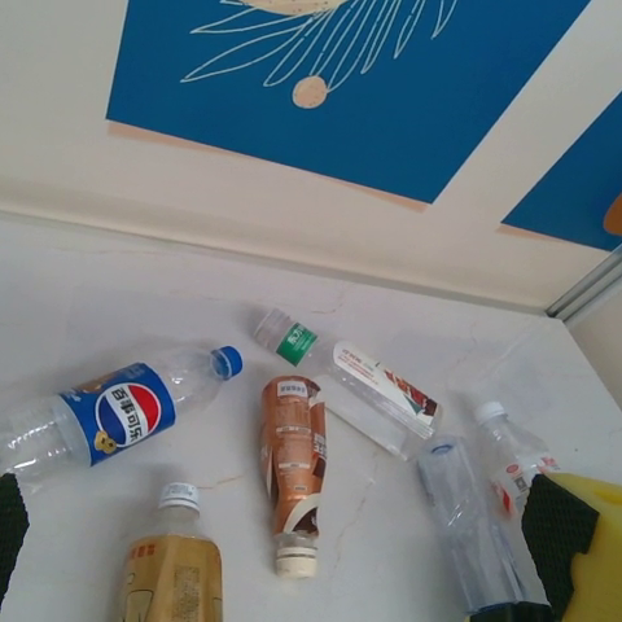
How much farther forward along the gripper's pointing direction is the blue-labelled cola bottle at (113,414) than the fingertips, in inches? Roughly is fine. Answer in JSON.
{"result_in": 10}
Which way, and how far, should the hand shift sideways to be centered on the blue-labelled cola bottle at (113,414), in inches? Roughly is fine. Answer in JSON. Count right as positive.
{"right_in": -5}
